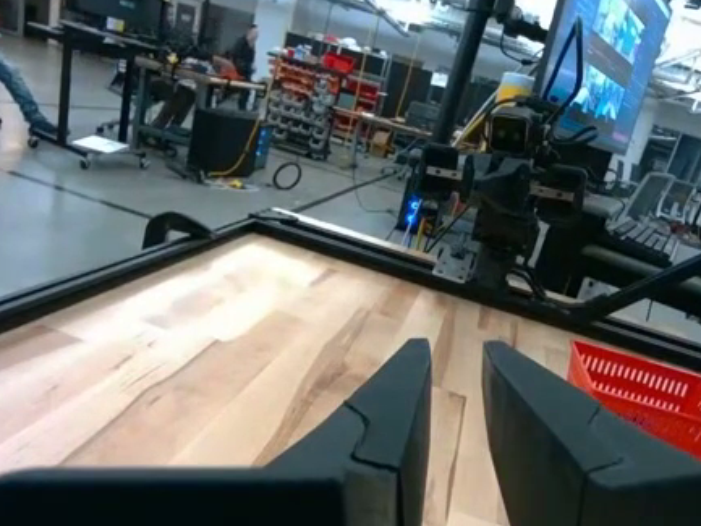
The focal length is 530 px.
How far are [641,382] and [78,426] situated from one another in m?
0.428

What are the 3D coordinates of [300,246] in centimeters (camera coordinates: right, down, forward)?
(-5.2, -1.7, 57.8)

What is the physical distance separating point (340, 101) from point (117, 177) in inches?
61.23

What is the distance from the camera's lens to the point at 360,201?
10.442 feet

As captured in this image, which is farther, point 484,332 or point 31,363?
point 484,332

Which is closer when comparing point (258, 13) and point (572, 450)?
point (572, 450)

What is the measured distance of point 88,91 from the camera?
386.4 cm

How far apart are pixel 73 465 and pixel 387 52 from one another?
11.992ft

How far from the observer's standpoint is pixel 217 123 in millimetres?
3187

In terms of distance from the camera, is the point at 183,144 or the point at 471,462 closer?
the point at 471,462

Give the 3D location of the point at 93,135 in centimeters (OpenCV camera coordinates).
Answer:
(-157.4, -78.9, 342.3)

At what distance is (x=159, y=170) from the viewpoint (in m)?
3.132

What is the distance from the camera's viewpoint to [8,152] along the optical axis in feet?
9.540

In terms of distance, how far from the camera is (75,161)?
3012 mm

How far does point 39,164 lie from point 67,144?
0.292m

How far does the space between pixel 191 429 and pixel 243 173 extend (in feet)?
10.649

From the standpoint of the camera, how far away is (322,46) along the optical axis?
362.7cm

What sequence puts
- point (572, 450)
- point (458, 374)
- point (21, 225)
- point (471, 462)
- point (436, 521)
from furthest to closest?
point (21, 225)
point (458, 374)
point (471, 462)
point (436, 521)
point (572, 450)

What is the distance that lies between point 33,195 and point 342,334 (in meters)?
2.567

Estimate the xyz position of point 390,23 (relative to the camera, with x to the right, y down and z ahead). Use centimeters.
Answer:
(27.7, -160.3, 350.4)

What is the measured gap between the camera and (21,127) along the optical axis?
3.307m

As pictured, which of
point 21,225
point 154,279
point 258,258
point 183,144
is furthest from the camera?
point 183,144

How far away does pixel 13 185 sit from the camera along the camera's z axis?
2.579 m
